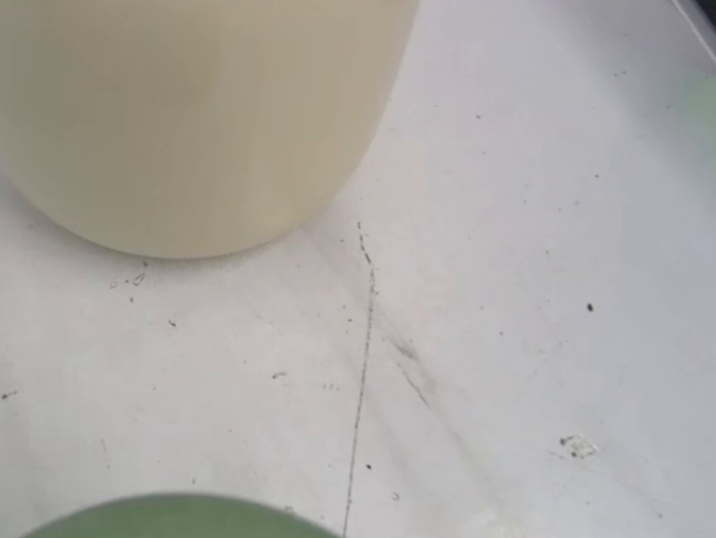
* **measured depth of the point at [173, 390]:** 7 in
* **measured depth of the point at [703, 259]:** 9 in
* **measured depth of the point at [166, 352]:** 7 in
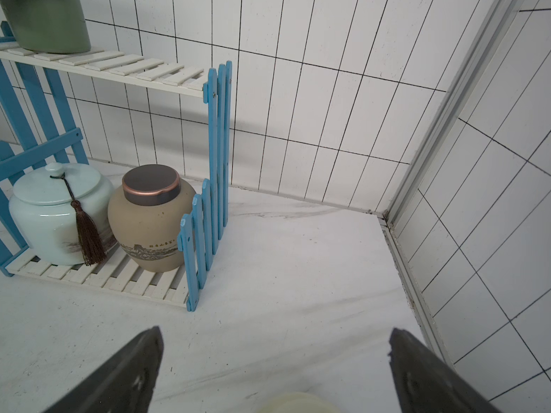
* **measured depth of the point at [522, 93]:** 14 in
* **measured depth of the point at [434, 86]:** 19 in
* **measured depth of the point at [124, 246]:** 13 in
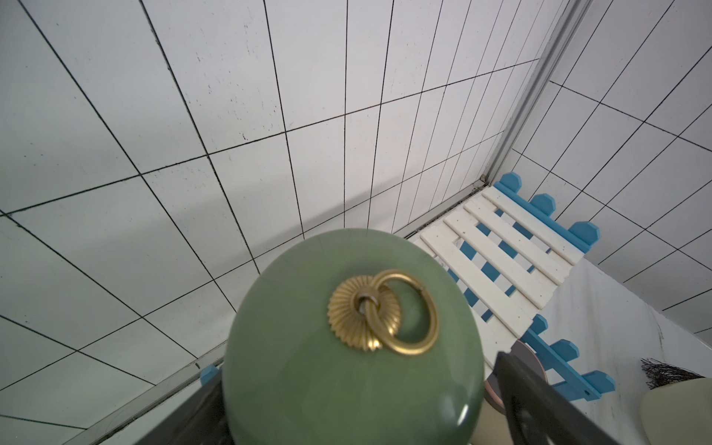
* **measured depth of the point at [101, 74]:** 6 in
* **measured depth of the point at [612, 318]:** 19 in
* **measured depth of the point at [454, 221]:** 9 in
